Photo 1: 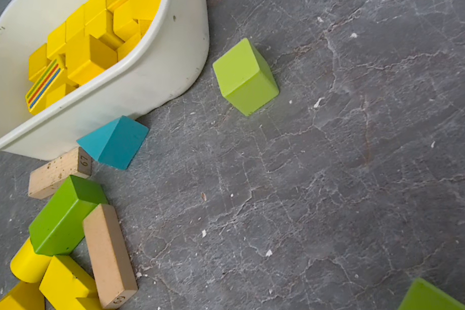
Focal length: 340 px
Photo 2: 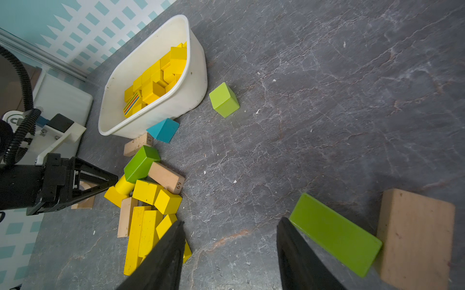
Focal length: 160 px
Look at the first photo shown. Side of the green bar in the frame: left.
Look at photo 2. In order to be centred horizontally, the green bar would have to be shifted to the left.
